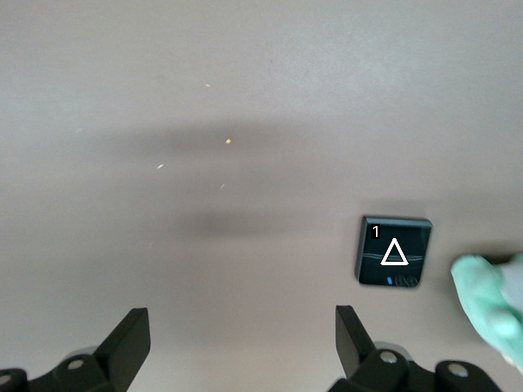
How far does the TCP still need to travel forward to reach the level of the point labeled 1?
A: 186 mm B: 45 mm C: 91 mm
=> A
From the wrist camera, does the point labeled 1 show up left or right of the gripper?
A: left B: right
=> B
